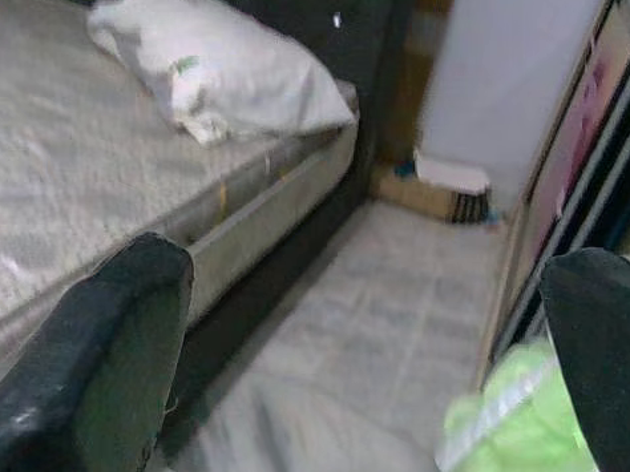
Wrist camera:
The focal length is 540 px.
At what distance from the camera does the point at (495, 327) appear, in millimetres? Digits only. 1159
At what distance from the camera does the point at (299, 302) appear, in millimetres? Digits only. 1211
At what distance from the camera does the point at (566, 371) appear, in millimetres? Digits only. 96
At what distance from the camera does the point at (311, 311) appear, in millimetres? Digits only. 1192
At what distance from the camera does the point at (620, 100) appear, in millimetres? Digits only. 777
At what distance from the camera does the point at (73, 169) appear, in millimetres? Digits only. 822
